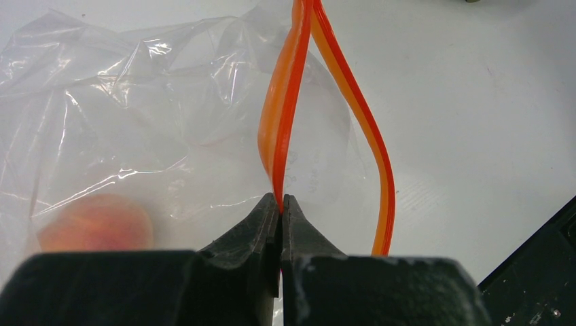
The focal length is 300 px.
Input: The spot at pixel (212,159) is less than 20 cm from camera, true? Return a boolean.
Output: false
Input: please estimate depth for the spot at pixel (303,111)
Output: 33.2 cm
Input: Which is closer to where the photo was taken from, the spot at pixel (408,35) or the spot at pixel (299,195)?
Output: the spot at pixel (299,195)
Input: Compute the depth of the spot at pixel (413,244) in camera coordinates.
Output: 33.4 cm
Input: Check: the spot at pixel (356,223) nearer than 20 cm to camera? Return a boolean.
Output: false
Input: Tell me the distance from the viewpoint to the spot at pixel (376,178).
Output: 33.9 cm
